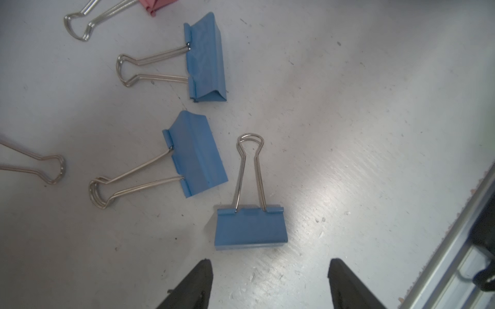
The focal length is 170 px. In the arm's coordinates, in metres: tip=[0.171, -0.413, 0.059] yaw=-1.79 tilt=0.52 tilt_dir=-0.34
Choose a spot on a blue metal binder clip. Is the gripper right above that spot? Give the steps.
Blue metal binder clip: pixel (196, 159)
Going straight down, the gripper lands at: (260, 243)
Error right in the image ≈ -0.043 m
Error up in the image ≈ 0.055 m
Image right, in the arm's axes = (cos(yaw), sin(yaw)) = (cos(-1.79), sin(-1.79)) = (-0.217, -0.976)
Image up, in the arm's axes = (-sin(yaw), cos(yaw)) = (0.976, -0.217)
Move = error right × image right + error up × image up = -0.043 × (-0.217, -0.976) + 0.055 × (0.976, -0.217) = (0.063, 0.030) m
Target = tip + move = (0.171, -0.413) + (0.063, 0.030) = (0.234, -0.383) m
Length of the move = √(0.063² + 0.030²) = 0.070 m
Lined up (within 0.02 m)? 0.070 ≥ 0.02, so no
